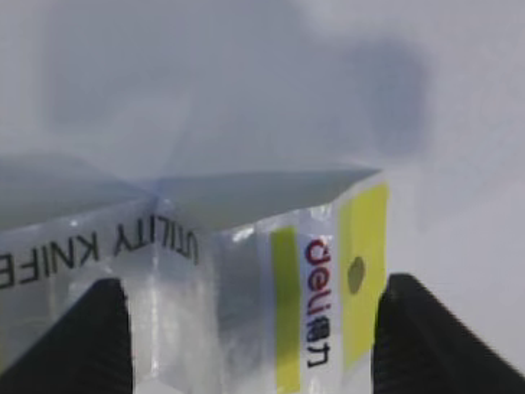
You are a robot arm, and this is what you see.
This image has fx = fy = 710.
From the end effector fingertips to the crumpled yellow-and-white waste paper wrapper located at 227,292 it is 0.004 m.
